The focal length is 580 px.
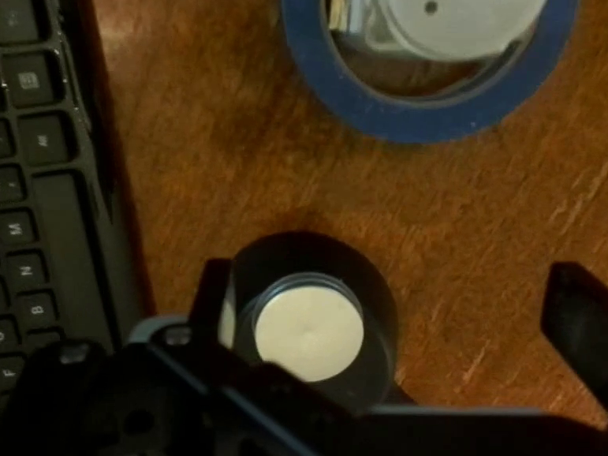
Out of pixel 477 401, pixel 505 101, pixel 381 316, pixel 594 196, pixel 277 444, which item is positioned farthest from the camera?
pixel 477 401

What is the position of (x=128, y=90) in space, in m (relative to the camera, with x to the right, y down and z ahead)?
(-0.073, -0.058, 0.238)

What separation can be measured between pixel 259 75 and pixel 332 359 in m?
0.120

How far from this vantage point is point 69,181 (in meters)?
0.233

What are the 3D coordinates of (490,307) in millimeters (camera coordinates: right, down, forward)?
(89, 38, 281)

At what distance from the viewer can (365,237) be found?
266 millimetres

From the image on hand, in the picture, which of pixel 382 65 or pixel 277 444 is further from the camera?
pixel 382 65

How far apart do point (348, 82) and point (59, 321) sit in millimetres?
163

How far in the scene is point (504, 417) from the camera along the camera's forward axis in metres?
0.097

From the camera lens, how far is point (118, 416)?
0.364ft

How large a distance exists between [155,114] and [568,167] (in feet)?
0.595

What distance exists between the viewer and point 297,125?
0.247m

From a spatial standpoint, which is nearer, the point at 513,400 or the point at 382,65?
the point at 382,65

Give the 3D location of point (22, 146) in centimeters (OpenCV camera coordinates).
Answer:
(-11.3, -3.3, 22.8)

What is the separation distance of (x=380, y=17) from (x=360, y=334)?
126mm

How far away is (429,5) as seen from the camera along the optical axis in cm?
13.6

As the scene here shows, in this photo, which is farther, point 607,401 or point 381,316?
point 381,316

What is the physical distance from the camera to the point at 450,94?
230 millimetres

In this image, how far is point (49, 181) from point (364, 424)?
0.191m

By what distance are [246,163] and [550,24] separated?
0.424 ft

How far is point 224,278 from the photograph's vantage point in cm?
14.1

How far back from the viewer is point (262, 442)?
0.087 m

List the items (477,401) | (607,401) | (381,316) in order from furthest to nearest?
(477,401), (381,316), (607,401)
